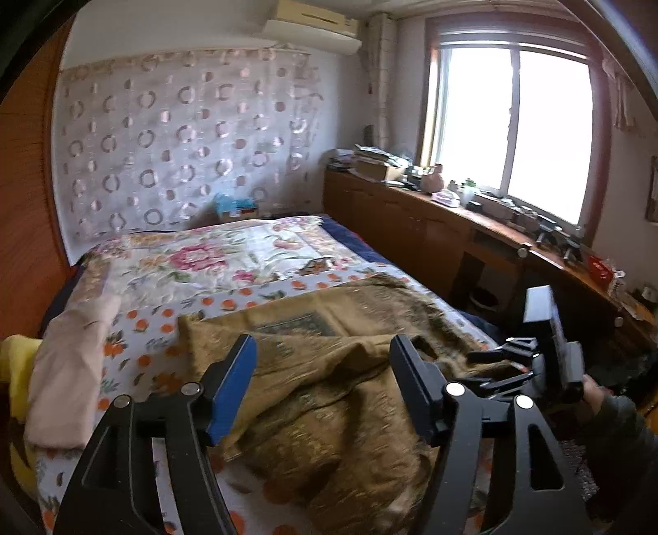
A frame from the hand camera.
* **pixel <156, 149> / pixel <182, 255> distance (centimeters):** 106
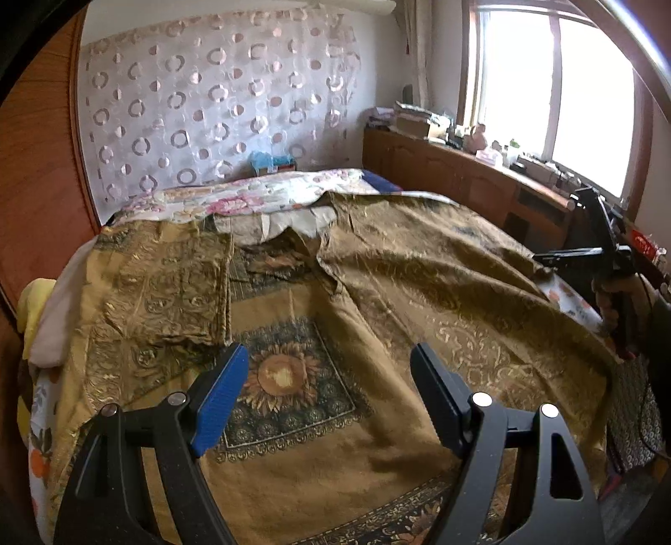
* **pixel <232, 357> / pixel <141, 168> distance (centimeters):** 204
